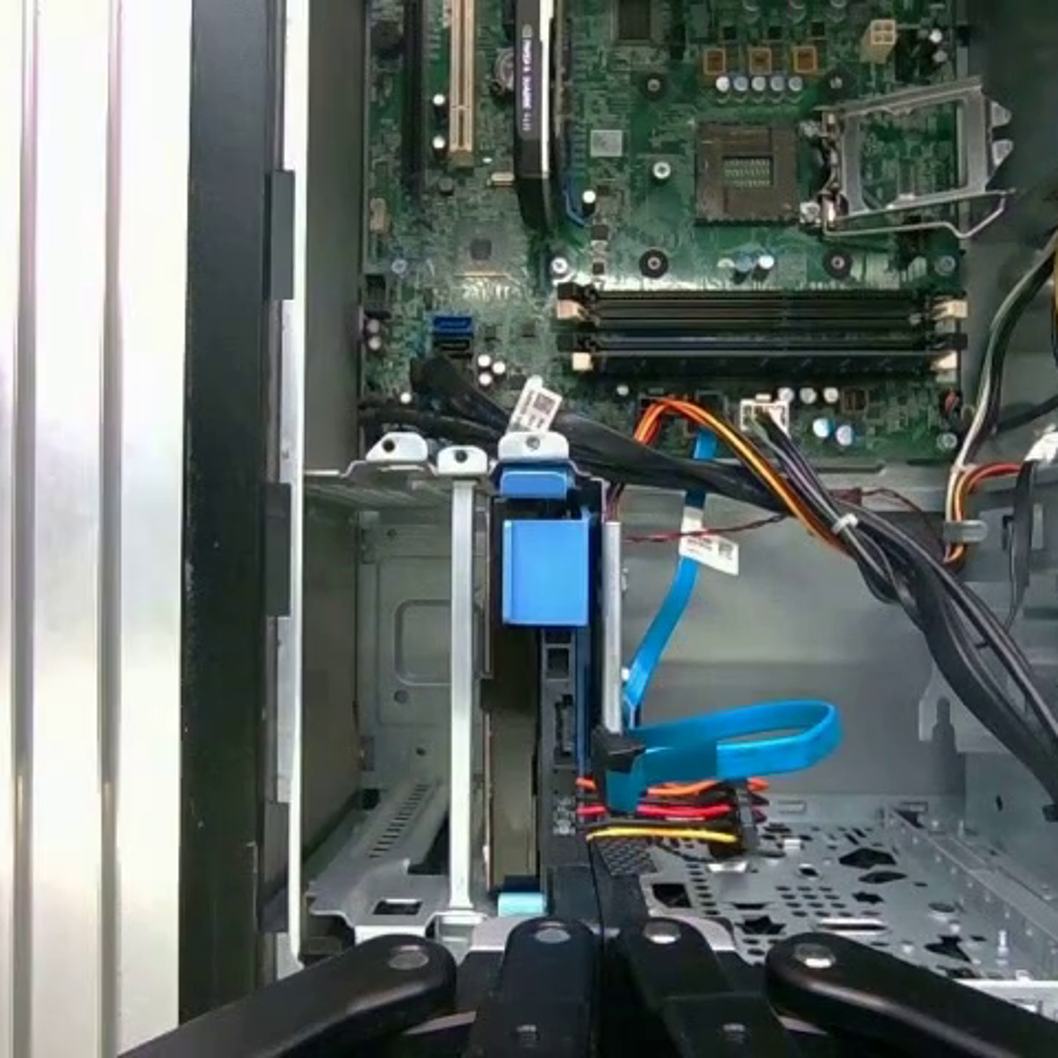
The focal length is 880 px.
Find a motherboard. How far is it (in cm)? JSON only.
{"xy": [717, 221], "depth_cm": 35.7}
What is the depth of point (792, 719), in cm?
23.5
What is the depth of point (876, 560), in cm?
29.5
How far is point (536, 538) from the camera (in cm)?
21.7
